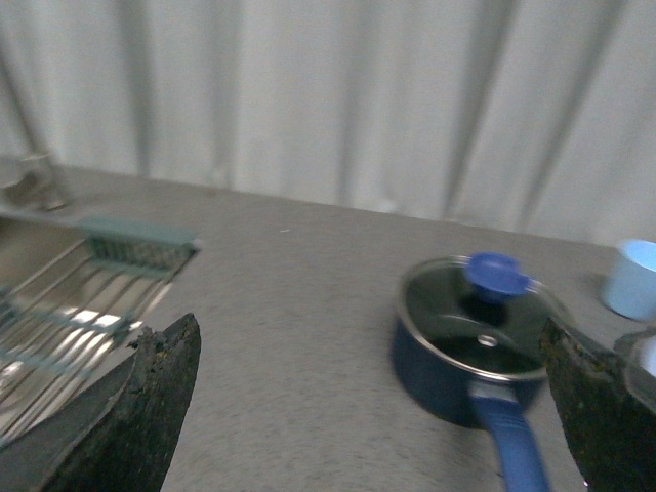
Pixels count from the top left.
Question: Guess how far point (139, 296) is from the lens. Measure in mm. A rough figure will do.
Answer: The photo places point (139, 296) at a depth of 602 millimetres.

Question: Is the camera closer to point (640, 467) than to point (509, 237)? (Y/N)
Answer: Y.

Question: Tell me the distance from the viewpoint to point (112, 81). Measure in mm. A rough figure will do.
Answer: The range from the camera to point (112, 81) is 700 millimetres.

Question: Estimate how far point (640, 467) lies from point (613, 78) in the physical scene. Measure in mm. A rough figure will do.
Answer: Point (613, 78) and point (640, 467) sit about 628 millimetres from each other.

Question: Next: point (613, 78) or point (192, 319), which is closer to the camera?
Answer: Looking at point (613, 78) and point (192, 319), the camera sits closer to point (192, 319).

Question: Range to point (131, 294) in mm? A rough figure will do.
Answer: The photo places point (131, 294) at a depth of 610 millimetres.

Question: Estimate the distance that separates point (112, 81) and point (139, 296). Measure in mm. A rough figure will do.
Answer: Point (112, 81) and point (139, 296) are 385 millimetres apart.

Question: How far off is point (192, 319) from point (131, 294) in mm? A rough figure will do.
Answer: The distance separating point (131, 294) and point (192, 319) is roughly 580 millimetres.

